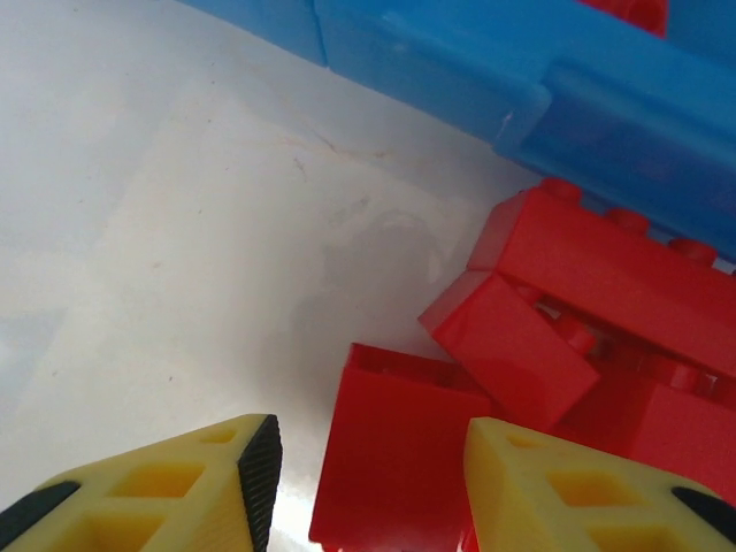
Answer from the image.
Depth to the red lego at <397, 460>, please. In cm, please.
9.4 centimeters.

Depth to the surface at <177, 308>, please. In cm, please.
12.6 centimeters.

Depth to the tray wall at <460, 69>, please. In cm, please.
7.5 centimeters.

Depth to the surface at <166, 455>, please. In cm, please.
7.2 centimeters.

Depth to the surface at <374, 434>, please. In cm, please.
9.4 centimeters.

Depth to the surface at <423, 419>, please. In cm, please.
9.4 centimeters.

